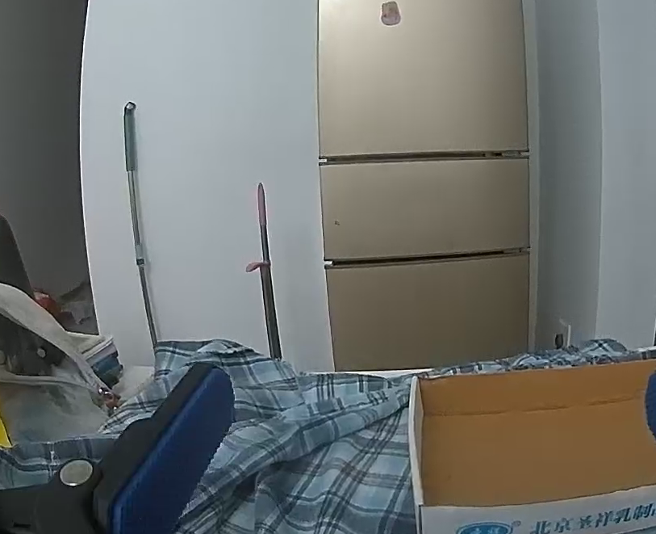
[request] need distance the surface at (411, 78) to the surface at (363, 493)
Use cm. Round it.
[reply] 101
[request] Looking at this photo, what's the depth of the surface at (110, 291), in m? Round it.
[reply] 1.77
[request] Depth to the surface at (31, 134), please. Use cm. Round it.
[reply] 294
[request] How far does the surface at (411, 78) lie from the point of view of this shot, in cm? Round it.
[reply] 111
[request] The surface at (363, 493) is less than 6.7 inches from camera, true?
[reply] no
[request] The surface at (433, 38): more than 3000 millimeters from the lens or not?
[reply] no
